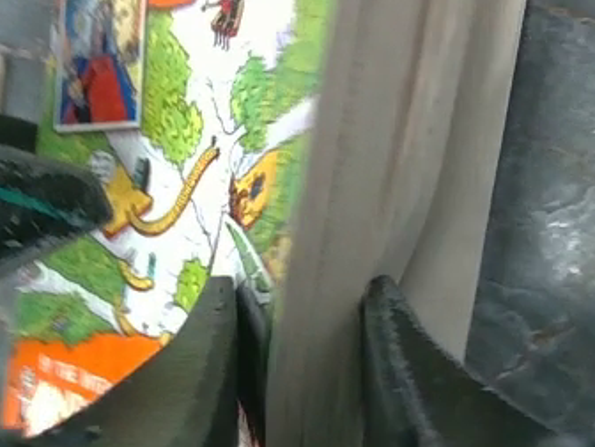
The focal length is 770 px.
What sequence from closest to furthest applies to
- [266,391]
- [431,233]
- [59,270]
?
[266,391], [431,233], [59,270]

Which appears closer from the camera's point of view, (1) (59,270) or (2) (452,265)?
(2) (452,265)

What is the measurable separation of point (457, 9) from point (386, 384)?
0.246ft

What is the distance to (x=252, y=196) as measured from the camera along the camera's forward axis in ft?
0.457

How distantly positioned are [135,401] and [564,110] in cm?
9.9

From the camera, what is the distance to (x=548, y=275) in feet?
0.478

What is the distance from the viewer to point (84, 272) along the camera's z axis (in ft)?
0.638

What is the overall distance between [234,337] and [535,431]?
0.169 feet

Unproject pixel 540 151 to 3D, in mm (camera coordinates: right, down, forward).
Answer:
(47, -14, 147)

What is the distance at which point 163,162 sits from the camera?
0.167 m

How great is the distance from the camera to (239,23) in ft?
0.482

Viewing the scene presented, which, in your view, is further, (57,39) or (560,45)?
(57,39)

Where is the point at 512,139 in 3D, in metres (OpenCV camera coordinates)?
(0.043, -0.017, 0.151)

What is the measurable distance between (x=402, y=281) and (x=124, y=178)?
0.239 feet

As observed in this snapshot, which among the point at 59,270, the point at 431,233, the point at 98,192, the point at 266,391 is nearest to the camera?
the point at 266,391

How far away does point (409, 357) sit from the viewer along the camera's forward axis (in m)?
0.100

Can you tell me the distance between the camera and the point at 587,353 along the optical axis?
141 mm

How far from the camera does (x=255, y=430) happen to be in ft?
0.422

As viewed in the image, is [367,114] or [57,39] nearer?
[367,114]

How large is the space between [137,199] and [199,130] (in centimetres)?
2.8

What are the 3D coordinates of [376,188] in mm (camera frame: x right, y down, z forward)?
(14, -6, 133)

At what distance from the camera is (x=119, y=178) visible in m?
0.182
